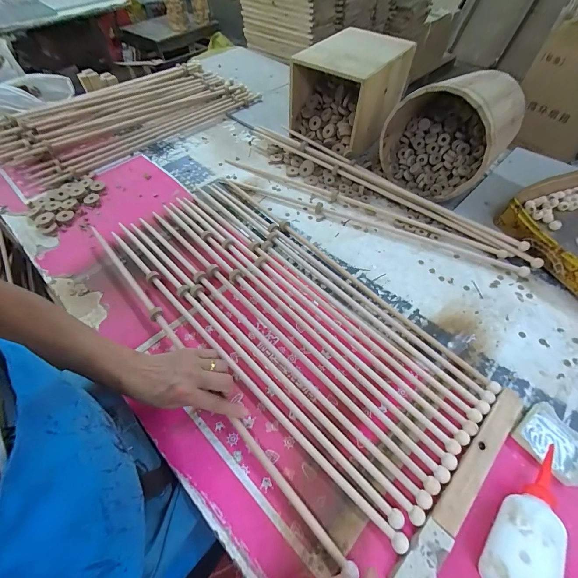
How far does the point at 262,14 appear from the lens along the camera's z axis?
1197 millimetres

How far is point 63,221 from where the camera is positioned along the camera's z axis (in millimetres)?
636

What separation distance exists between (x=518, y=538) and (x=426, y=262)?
0.419m

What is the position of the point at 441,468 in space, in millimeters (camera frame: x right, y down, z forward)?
(194, 228, 363)

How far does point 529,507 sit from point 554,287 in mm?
403

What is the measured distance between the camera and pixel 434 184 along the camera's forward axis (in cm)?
64.7

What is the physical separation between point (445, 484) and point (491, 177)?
0.691 metres

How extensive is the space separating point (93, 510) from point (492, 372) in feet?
1.709

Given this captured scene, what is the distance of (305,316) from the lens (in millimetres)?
505

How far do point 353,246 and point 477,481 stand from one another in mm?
421

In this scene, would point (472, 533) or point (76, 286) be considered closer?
point (472, 533)

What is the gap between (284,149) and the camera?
770 mm

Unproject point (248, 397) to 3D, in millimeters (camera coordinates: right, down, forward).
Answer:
(-61, 162, 428)

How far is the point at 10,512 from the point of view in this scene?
17.4 centimetres

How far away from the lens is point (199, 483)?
367 millimetres

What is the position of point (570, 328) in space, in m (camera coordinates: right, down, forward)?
(0.476, 0.066, 0.484)

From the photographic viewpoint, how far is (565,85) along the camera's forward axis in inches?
55.52

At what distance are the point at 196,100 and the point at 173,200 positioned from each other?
449mm

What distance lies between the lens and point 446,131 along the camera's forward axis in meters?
0.633

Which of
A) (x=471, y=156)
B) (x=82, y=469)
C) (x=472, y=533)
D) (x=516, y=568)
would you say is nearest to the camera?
(x=82, y=469)

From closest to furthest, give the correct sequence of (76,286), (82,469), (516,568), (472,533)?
(82,469)
(516,568)
(472,533)
(76,286)

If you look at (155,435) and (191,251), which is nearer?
(155,435)

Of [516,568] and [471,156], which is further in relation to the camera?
[471,156]
